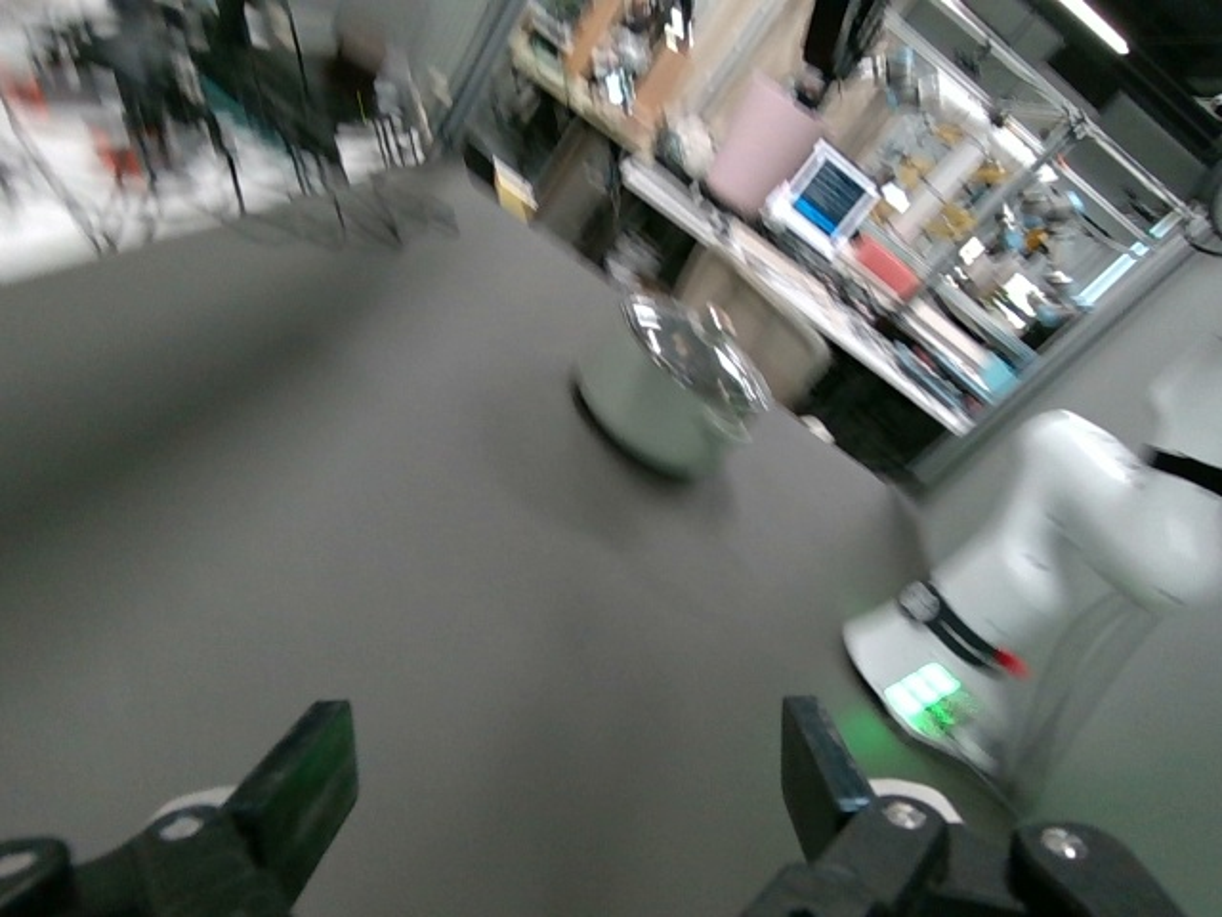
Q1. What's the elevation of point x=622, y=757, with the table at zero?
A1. Its height is 0.0 centimetres.

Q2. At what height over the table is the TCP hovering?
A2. The drop is 33.1 centimetres.

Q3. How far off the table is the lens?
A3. It's 45.8 centimetres up.

